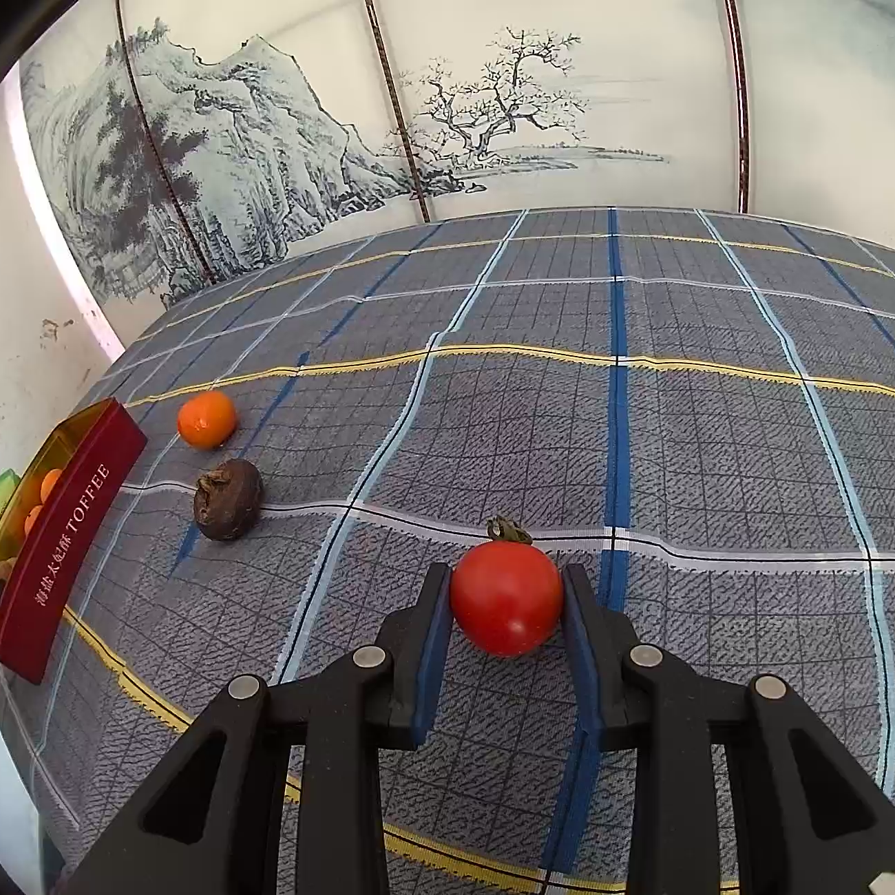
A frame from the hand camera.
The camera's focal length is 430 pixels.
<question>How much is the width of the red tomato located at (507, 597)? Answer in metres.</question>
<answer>0.032 metres</answer>
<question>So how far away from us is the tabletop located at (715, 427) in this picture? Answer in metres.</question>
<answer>0.169 metres</answer>
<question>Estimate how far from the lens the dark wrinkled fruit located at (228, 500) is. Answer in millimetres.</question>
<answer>165 millimetres</answer>
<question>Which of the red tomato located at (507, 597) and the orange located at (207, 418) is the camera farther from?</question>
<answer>The orange</answer>
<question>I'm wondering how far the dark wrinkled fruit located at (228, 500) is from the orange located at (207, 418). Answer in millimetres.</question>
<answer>85 millimetres</answer>
